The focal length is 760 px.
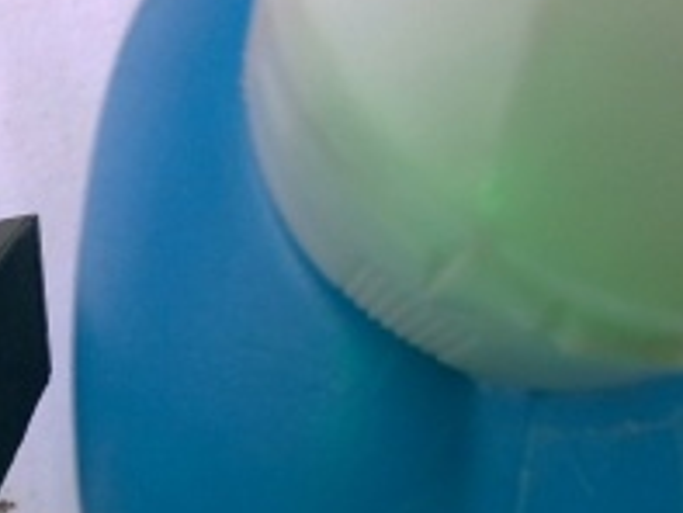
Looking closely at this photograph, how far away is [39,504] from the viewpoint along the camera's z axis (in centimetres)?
18.8

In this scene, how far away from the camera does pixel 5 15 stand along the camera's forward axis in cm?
22.7

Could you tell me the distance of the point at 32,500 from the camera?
18.8cm

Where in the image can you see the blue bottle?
(310, 473)

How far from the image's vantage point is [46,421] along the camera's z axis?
0.195 meters

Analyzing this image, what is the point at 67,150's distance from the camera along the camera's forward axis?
219mm

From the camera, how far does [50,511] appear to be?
7.41 inches

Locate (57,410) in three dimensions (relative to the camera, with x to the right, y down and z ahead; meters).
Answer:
(-0.077, 0.042, 0.196)

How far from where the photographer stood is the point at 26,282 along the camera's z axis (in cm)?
10.8

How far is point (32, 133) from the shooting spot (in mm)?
218
